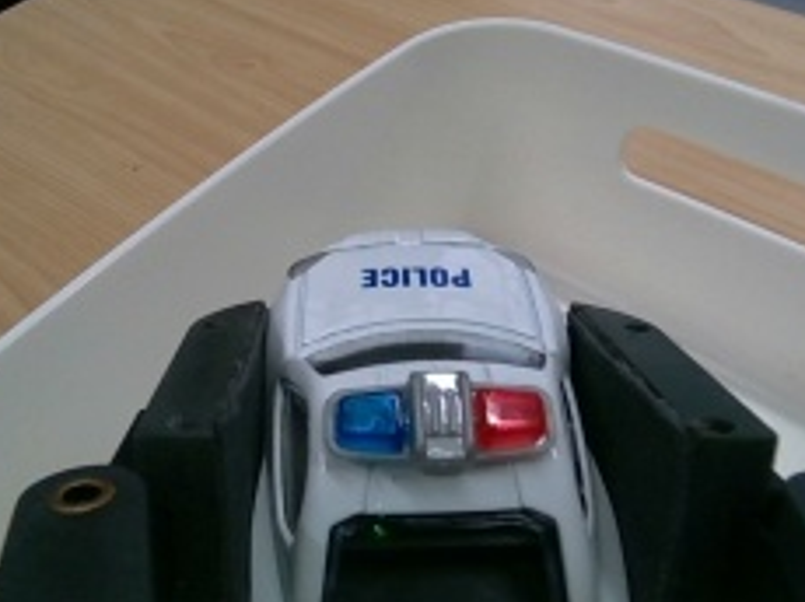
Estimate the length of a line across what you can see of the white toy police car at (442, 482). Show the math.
Actual size ≈ 3.9 cm
Endpoints: (261, 486), (600, 479)
Size in the image = √((600 − 261)² + (486 − 479)²) = 339 px
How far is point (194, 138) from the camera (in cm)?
35.7
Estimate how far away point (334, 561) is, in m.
0.079
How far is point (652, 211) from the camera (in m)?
0.245
